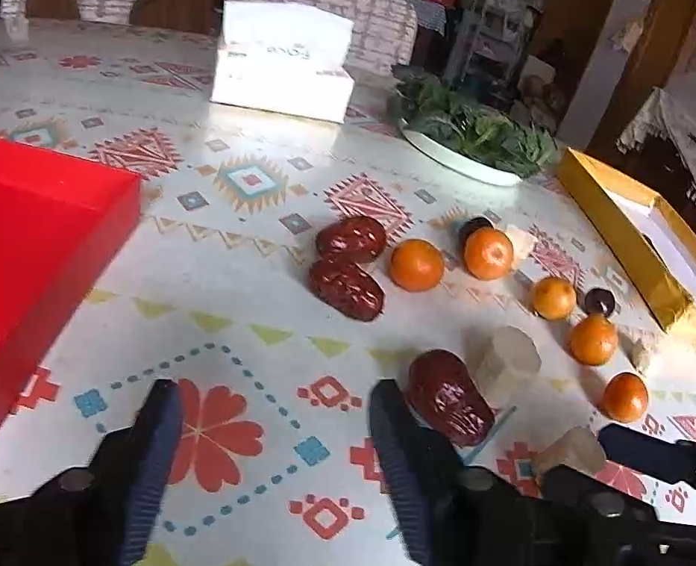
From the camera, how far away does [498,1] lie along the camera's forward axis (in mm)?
3266

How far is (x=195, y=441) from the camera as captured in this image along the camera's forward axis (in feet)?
0.565

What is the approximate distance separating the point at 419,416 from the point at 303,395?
0.185 feet

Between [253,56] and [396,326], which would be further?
[253,56]

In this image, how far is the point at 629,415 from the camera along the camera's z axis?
0.247 metres

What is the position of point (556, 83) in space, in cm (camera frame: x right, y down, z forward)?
(171.1, -154.1, 314.4)

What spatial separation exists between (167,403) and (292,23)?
16.85 inches

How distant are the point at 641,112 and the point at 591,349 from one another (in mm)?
1871

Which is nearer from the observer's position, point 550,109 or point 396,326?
point 396,326

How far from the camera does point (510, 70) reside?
359.2 cm

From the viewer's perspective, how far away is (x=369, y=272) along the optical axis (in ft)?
0.959

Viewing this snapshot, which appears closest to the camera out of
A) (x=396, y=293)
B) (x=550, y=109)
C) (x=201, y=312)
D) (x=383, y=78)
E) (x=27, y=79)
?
(x=201, y=312)

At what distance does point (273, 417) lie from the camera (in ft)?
0.635

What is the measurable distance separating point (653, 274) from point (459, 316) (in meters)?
0.269

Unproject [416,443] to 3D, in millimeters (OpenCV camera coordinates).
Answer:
(16, 35, 96)

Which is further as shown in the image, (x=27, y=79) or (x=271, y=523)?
(x=27, y=79)

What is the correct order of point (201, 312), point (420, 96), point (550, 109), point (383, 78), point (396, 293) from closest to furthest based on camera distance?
point (201, 312)
point (396, 293)
point (420, 96)
point (383, 78)
point (550, 109)

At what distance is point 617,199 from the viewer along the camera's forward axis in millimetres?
617

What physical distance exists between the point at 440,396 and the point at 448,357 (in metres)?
0.021

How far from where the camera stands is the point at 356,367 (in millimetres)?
231

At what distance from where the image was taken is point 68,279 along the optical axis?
0.177 metres

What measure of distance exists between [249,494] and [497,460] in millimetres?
125

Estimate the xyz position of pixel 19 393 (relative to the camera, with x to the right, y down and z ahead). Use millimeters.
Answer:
(-135, 48, 151)
